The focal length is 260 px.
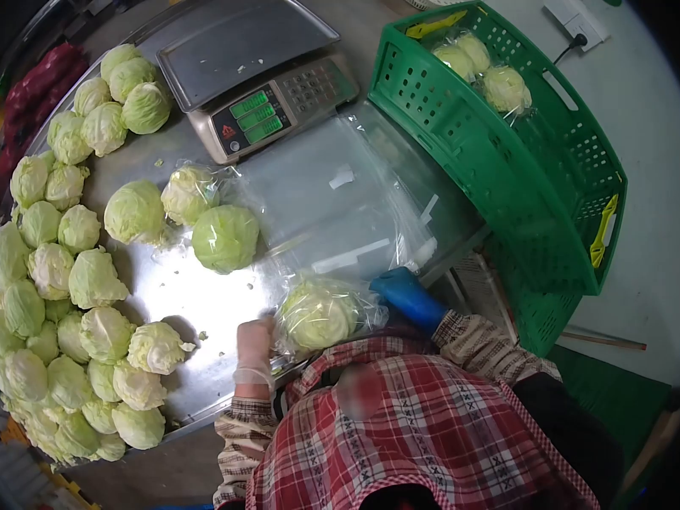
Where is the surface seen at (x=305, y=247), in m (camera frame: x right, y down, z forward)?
(-0.065, -0.013, 0.495)

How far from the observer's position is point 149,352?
1.181ft

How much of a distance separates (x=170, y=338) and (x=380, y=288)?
1.315 feet

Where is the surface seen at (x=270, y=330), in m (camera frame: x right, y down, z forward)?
(-0.112, 0.125, 0.404)

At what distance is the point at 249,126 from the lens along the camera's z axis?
1.414 feet

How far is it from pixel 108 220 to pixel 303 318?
398 mm

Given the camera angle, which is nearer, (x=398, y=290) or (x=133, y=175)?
(x=398, y=290)

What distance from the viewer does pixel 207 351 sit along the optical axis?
18.73 inches

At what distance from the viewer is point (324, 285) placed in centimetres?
41.8

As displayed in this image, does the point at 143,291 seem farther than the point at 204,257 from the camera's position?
Yes

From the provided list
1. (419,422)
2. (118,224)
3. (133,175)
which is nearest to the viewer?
(419,422)

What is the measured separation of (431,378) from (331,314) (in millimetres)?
193

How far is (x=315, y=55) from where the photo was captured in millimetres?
417

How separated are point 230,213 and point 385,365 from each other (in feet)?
1.041

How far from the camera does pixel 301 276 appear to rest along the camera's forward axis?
0.492m

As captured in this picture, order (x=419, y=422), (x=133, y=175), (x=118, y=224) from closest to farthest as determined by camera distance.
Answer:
1. (x=419, y=422)
2. (x=118, y=224)
3. (x=133, y=175)

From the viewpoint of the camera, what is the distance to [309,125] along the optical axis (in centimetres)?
47.8

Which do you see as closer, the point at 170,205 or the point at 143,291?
the point at 170,205

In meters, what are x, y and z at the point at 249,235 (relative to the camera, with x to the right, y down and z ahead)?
(-0.149, -0.033, 0.415)

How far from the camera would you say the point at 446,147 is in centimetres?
45.2

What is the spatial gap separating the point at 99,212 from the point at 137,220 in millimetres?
233

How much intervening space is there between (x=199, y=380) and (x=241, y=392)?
223 millimetres

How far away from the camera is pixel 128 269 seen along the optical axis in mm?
447
